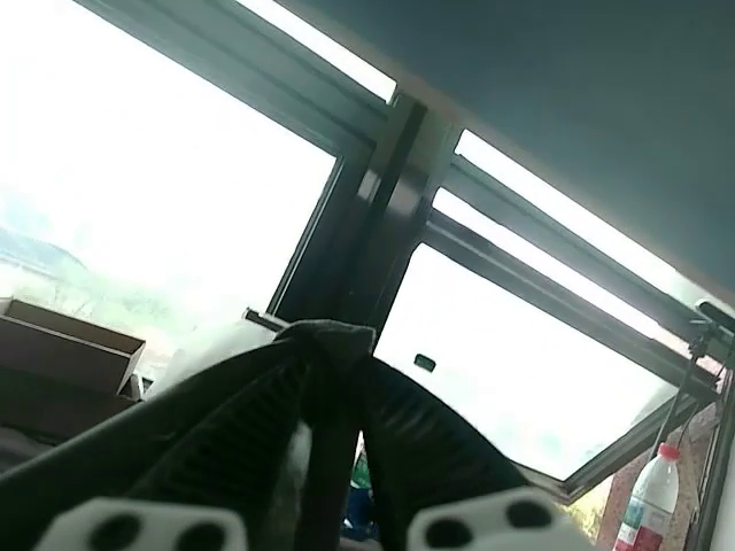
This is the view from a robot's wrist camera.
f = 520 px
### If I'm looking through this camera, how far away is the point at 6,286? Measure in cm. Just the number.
83

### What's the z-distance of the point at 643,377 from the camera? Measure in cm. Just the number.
128

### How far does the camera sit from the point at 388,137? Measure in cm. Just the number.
89

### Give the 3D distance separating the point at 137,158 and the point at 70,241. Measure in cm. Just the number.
17

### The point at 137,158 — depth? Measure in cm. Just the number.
86

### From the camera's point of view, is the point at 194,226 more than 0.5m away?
Yes

